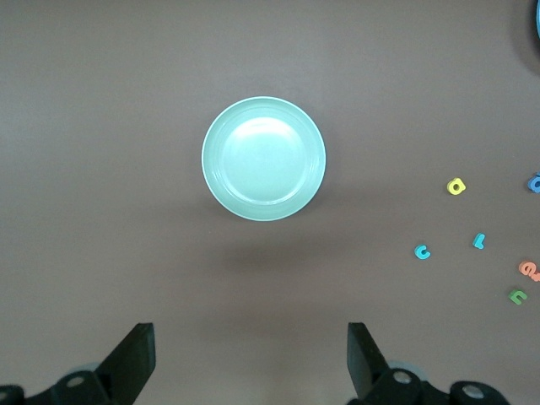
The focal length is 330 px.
How far are the gripper fingertips from the blue plate seen at (x=263, y=147) in cm?
=> 40.2 centimeters
